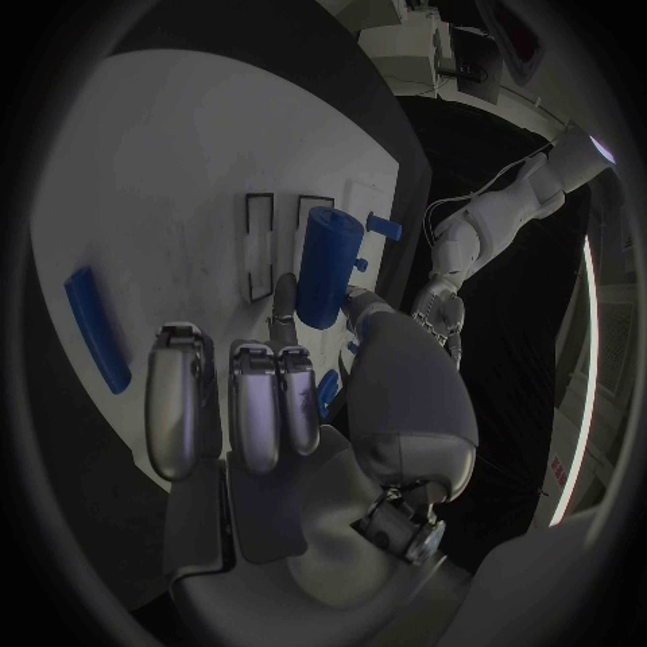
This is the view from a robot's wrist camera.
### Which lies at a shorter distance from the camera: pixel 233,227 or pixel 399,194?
pixel 233,227

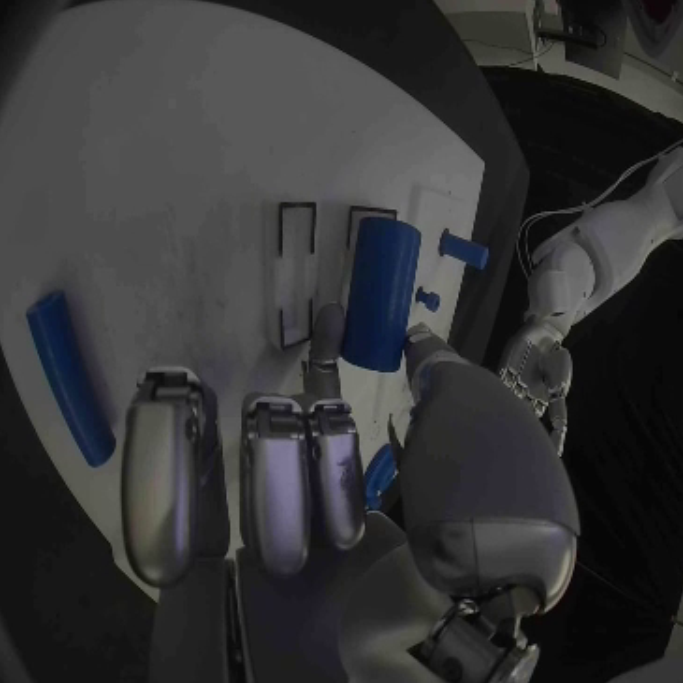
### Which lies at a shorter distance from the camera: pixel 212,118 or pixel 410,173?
pixel 212,118

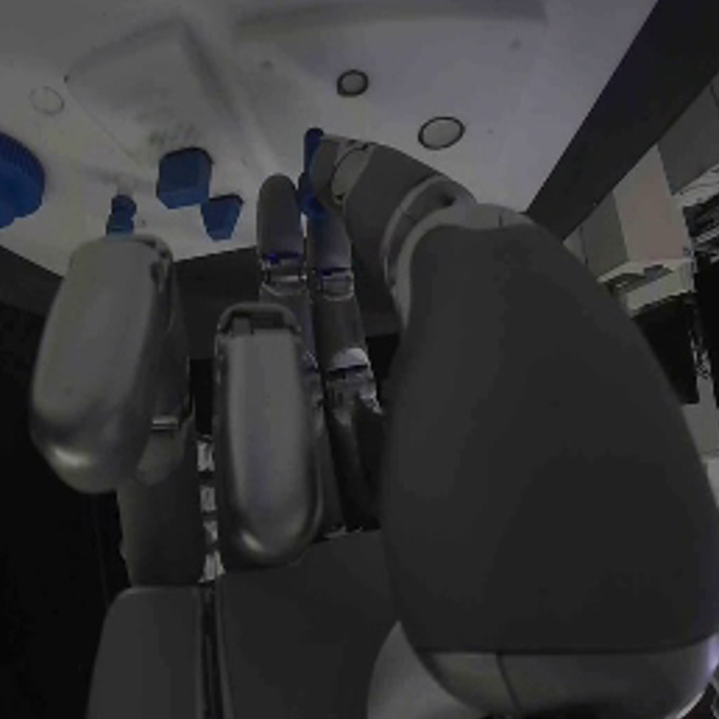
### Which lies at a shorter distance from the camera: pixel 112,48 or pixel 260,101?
pixel 112,48

